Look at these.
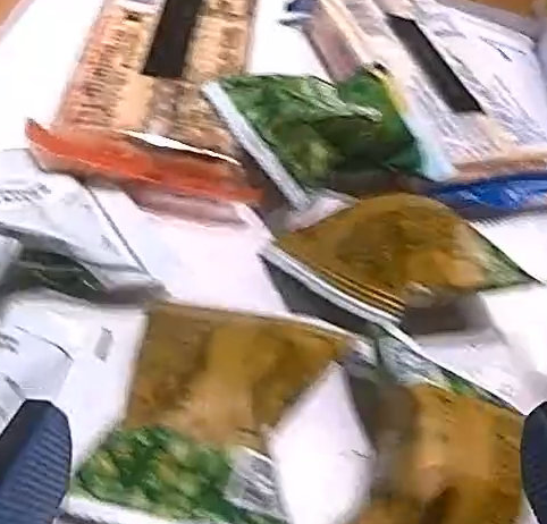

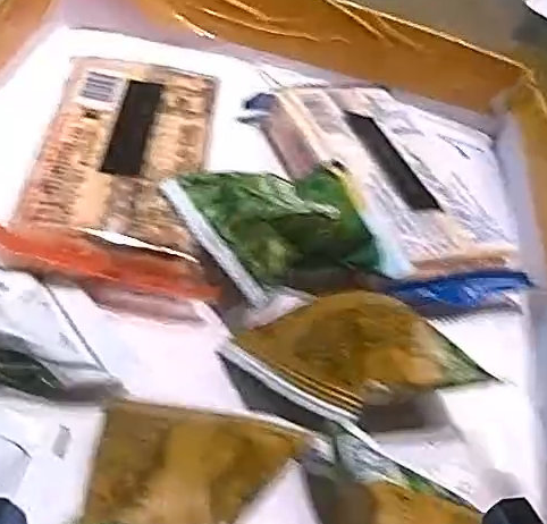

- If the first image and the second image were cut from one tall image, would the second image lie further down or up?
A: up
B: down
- A
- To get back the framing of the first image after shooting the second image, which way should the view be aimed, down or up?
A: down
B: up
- A
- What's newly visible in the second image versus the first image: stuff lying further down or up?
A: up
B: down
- A
